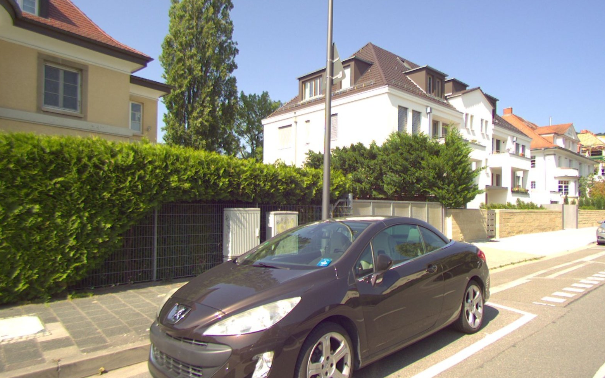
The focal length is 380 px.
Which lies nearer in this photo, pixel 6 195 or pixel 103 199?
pixel 6 195

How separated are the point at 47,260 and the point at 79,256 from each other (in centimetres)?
43

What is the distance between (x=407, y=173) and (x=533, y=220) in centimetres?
1000

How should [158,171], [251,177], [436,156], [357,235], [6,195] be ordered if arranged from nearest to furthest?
[357,235] → [6,195] → [158,171] → [251,177] → [436,156]

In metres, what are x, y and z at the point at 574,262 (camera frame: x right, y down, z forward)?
(7.58, 1.98, 10.83)

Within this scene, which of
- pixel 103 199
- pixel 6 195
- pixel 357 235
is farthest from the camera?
pixel 103 199

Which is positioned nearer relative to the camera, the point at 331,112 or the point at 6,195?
the point at 6,195

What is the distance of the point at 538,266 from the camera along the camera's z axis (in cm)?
999

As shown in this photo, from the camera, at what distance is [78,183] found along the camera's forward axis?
234 inches

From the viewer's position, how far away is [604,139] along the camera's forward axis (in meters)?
67.3

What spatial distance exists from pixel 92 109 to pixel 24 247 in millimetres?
10343

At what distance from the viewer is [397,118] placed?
2284cm

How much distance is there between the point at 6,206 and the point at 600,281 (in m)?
10.7

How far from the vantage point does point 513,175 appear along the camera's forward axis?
30.5m

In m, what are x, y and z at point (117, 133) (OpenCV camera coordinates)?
(-7.29, -2.10, 15.06)

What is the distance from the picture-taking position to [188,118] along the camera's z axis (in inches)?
1783

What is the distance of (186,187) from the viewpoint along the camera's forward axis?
24.0 feet

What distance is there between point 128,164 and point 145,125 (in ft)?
43.5

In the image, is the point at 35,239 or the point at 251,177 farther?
the point at 251,177

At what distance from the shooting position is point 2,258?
532 cm

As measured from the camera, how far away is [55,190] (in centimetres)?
578

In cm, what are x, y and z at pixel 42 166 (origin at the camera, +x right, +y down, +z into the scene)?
(-391, -33, 570)

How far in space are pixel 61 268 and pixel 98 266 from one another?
1.08 m
